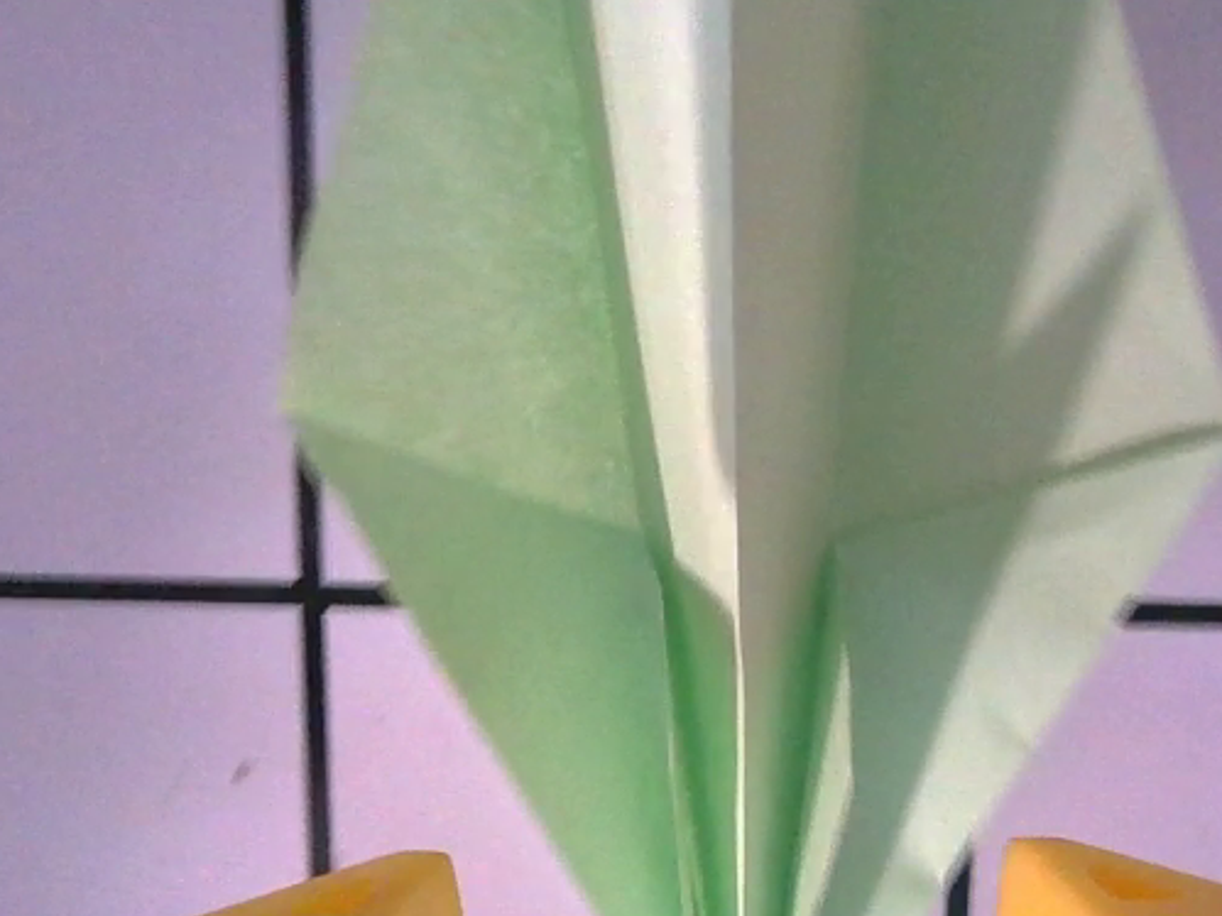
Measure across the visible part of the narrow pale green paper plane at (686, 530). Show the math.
True span ~ 12.0 cm
Edges: (366, 530), (1176, 530)
Span in the image = 1176 - 366 = 810 px
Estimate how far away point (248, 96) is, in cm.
13.6
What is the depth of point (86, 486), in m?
0.144
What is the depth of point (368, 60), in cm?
13.5
